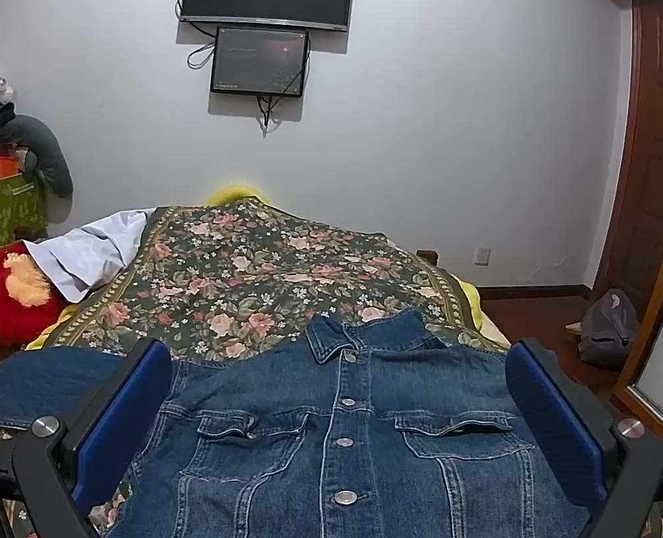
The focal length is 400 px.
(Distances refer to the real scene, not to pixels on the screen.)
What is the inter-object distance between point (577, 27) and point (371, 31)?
124.0 centimetres

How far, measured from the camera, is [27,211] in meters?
1.429

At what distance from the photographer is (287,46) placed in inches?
58.86

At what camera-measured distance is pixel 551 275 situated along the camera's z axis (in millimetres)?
2223

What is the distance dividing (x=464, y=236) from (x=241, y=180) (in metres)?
1.168

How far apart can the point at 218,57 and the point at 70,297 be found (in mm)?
1240

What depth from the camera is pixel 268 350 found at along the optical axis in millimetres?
573

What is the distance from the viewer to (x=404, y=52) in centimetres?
162.9

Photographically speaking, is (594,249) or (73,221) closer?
(73,221)

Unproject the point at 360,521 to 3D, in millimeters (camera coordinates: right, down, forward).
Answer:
(19, 180, 245)

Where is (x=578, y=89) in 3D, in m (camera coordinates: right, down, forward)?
(1.390, -0.972, 1.784)

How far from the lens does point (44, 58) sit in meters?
1.375

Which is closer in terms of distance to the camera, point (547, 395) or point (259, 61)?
point (547, 395)

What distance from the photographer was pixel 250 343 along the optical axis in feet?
2.100

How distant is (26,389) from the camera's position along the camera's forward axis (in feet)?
1.265

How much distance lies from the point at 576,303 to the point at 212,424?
2379mm

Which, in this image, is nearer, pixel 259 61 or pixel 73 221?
pixel 259 61

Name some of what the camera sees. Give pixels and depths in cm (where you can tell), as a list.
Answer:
- metal buttons (345,495): 26.9 cm
- floral-covered bed (271,263)
